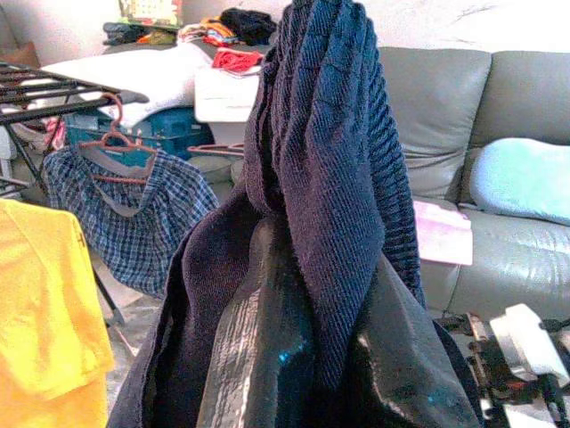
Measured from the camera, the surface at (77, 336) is 58 cm away.
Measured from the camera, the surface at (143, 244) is 82 cm away.
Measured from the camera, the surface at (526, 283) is 92 cm away.
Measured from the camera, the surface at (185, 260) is 10 cm away.
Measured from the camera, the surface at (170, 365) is 10 cm away.
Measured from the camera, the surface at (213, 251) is 10 cm away.
